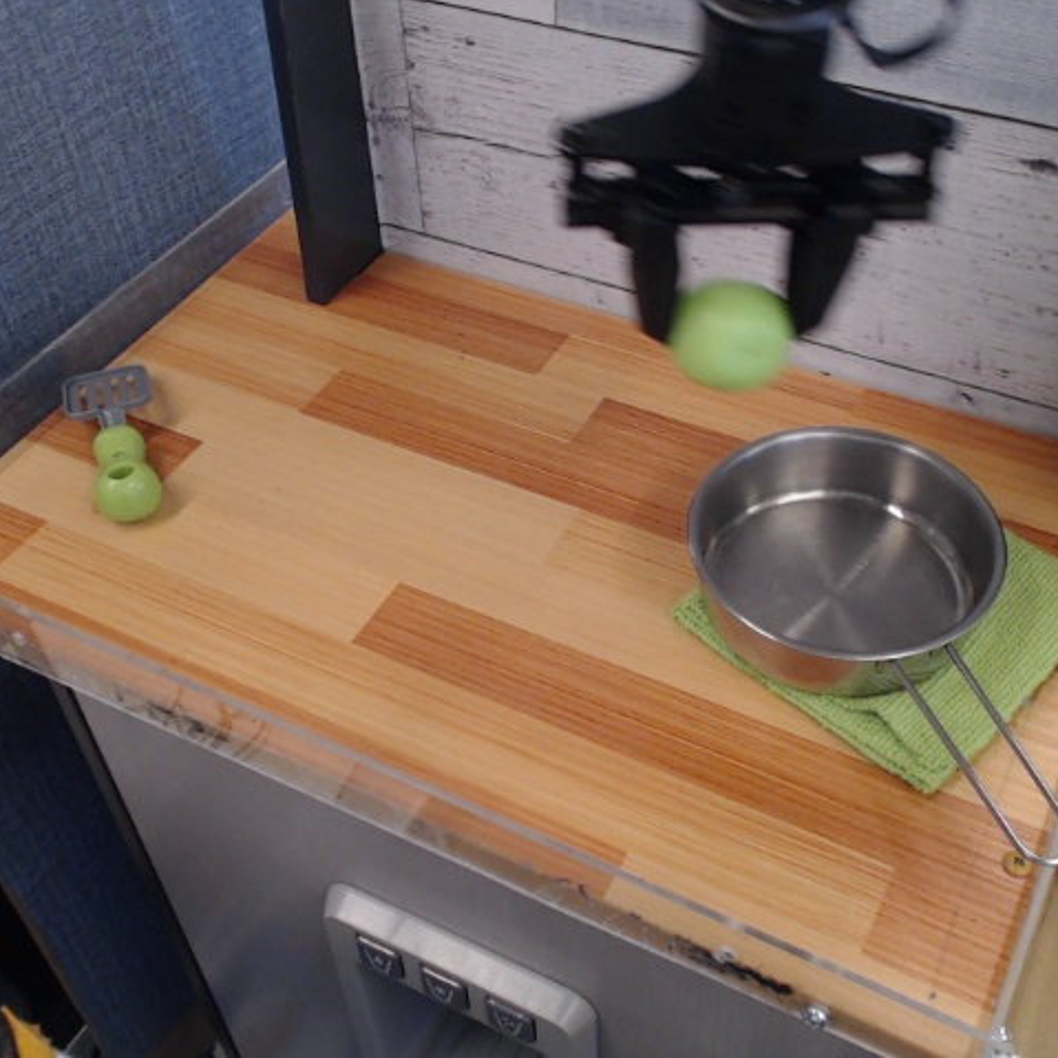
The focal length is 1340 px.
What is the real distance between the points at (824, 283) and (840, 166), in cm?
3.4
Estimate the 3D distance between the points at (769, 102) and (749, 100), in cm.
0.5
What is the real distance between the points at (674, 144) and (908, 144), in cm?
6.2
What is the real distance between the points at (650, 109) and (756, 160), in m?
0.034
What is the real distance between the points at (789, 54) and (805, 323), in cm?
9.3
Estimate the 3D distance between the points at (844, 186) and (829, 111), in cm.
2.0
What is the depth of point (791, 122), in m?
0.341
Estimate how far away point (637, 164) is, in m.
0.366
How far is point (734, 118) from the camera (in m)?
0.339
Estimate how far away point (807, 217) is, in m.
0.375
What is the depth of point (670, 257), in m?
0.373
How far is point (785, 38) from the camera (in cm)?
31.1
